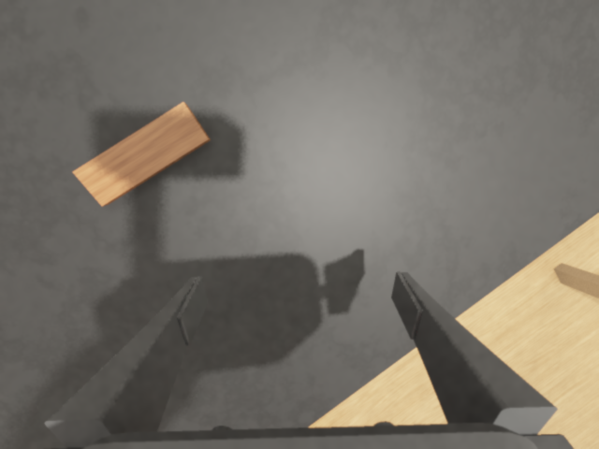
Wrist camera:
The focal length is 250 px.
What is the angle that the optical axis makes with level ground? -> 75°
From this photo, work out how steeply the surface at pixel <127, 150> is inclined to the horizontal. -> 0°
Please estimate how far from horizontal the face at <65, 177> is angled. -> 0°
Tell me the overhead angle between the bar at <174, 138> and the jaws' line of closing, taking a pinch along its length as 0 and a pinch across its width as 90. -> 30°
